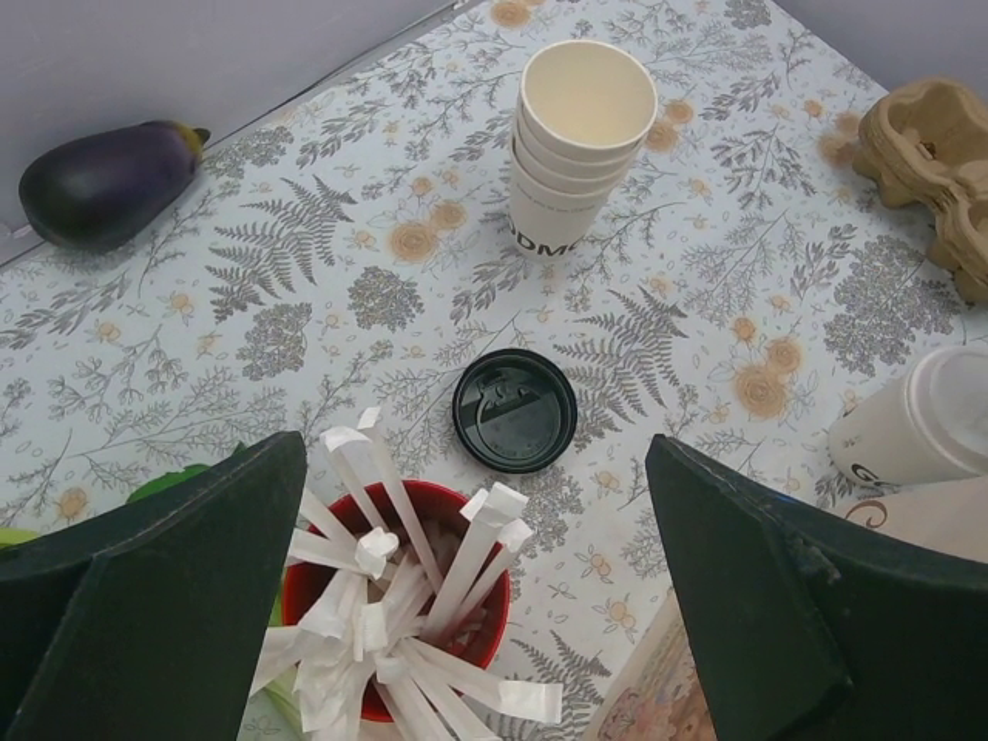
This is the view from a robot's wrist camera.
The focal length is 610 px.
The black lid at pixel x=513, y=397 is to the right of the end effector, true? Yes.
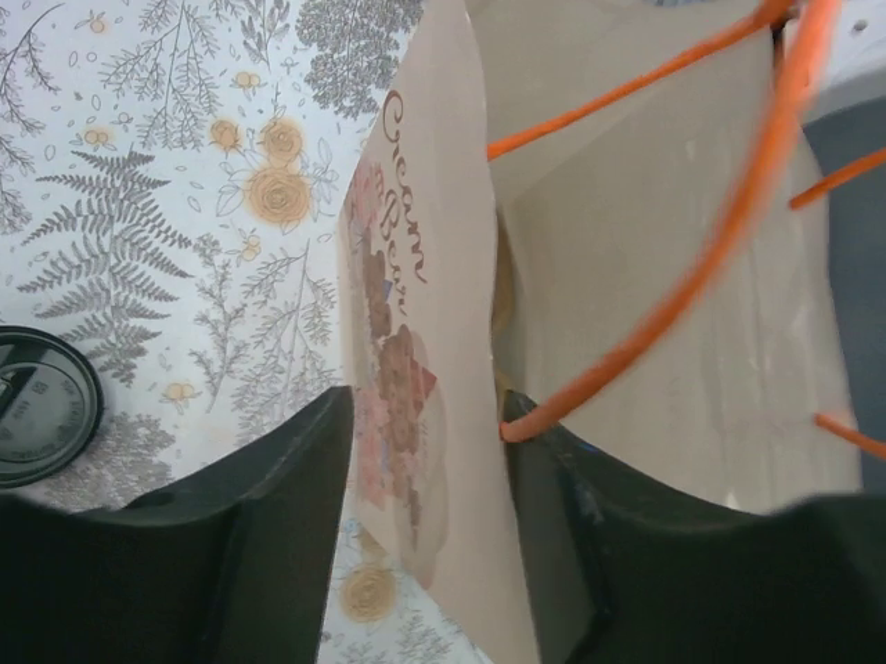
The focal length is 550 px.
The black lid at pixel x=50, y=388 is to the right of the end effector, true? No.
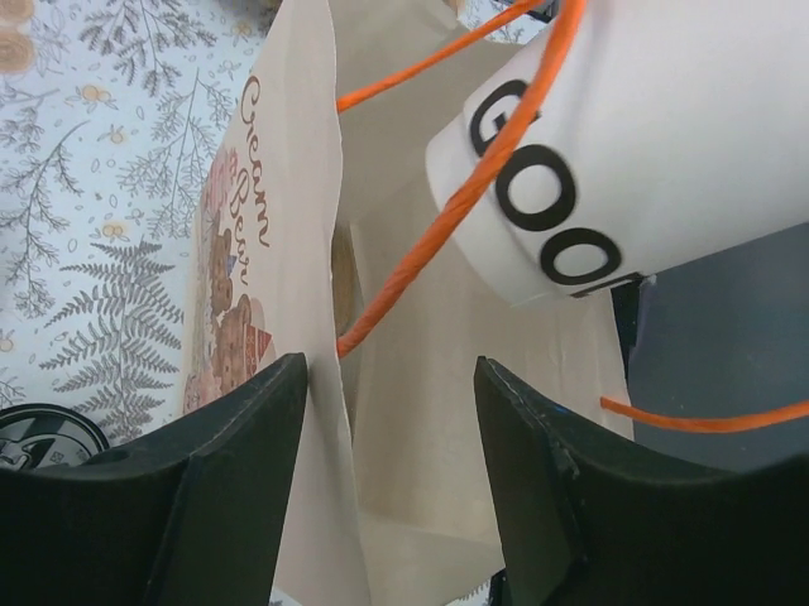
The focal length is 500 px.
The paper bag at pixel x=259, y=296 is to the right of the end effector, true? No.
